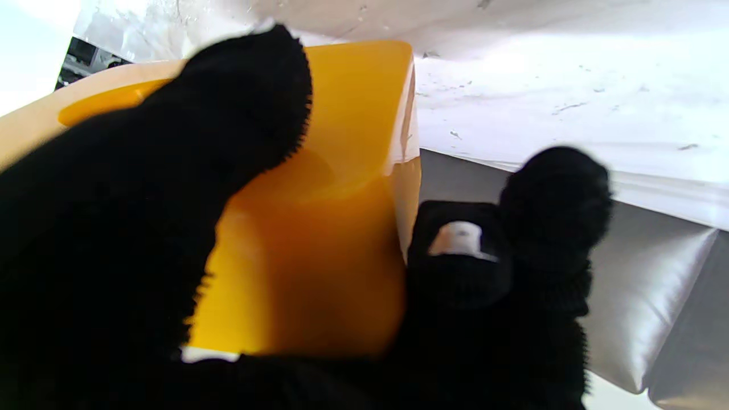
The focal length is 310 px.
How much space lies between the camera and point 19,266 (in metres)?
0.039

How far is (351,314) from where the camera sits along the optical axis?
0.088 metres

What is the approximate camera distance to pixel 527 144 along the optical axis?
283mm

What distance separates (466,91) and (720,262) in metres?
0.335

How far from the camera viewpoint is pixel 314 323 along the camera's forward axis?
9.1cm

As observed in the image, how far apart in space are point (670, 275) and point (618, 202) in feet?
0.294

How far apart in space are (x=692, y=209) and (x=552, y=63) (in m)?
0.264

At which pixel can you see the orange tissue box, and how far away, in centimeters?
(319, 251), 7.9 centimeters

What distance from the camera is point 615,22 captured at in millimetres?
112

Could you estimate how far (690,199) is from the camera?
0.857 ft

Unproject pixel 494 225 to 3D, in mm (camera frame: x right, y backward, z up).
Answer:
(34, -79, -4)

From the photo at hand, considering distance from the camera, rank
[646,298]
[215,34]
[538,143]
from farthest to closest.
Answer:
[646,298], [215,34], [538,143]

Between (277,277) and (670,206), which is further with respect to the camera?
(670,206)

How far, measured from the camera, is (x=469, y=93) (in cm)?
22.1

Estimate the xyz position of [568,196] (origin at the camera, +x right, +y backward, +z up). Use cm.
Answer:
(4.3, -6.5, 0.3)

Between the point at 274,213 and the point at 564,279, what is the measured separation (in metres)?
0.073

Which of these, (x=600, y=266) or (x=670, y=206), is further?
(x=600, y=266)

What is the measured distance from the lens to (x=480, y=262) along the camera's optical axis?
0.238 ft
